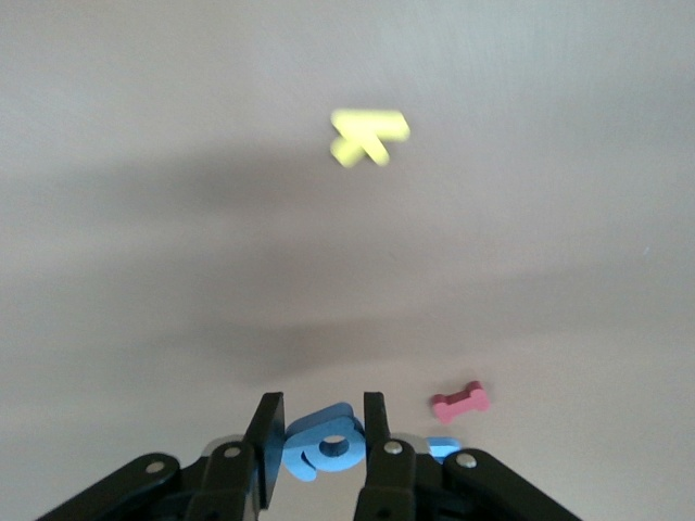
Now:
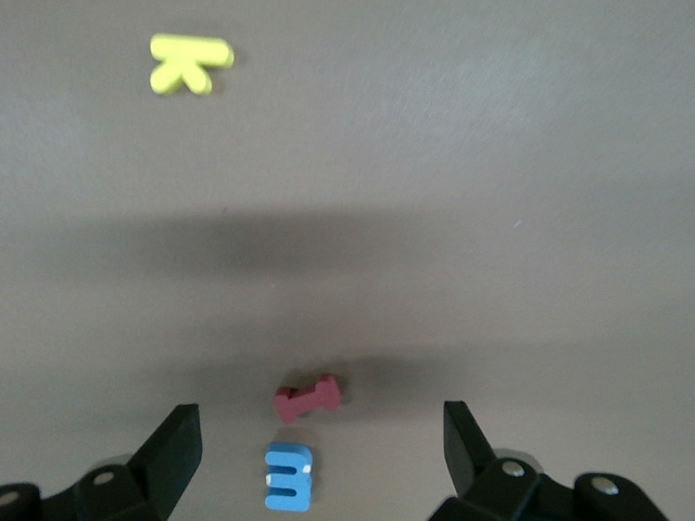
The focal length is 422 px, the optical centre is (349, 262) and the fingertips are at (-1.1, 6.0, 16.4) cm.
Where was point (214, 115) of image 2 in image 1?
[390, 183]
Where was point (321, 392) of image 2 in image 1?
[475, 398]
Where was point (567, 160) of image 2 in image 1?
out of view
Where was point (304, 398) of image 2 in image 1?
[461, 403]
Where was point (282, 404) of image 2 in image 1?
[443, 409]
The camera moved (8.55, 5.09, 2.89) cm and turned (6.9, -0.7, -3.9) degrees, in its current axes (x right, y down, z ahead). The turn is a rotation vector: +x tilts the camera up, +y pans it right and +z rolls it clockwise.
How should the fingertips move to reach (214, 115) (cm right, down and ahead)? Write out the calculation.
In image 1: (390, 183)
Lens distortion: small
Without the rotation = (390, 183) rotated by (-6.9, 0.7, 3.9) degrees = (398, 238)
Disparity in x = 398 − 214 = 184 px
Pixels from centre = 398 − 349 = 49 px
Depth = (focal length × move right − pixels from centre × move ahead) / disparity = (422 × 8.55 − 49 × 2.89) / 184 = (3608.1 − 141.61) / 184 = 3466.49 / 184 = 18.8 cm
Right of the camera = (x − centre x) × depth / focal length = (214 − 349) × 18.8 / 422 = -6.0 cm
Down from the camera = (y − centre y) × depth / focal length = (115 − 262) × 18.8 / 422 = -6.5 cm
From the fingertips = (right, down, depth) − fingertips = (-6.0, -6.5, 18.8) − (-1.1, 6.0, 16.4) = (-4.9, -12.5, 2.4) cm
Would the fingertips close on that exact spot? no
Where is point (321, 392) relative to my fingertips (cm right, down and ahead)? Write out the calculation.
In image 1: (475, 398)
Lens distortion: small
Without the rotation = (475, 398) rotated by (-6.9, 0.7, 3.9) degrees = (475, 466)
Disparity in x = 475 − 321 = 154 px
Pixels from centre = 475 − 349 = 126 px
Depth = (focal length × move right − pixels from centre × move ahead) / disparity = (422 × 8.55 − 126 × 2.89) / 154 = (3608.1 − 364.14) / 154 = 3243.96 / 154 = 21.1 cm
Right of the camera = (x − centre x) × depth / focal length = (321 − 349) × 21.1 / 422 = -1.4 cm
Down from the camera = (y − centre y) × depth / focal length = (392 − 262) × 21.1 / 422 = 6.5 cm
From the fingertips = (right, down, depth) − fingertips = (-1.4, 6.5, 21.1) − (-1.1, 6.0, 16.4) = (-0.3, 0.5, 4.7) cm
Would the fingertips close on that exact spot? no
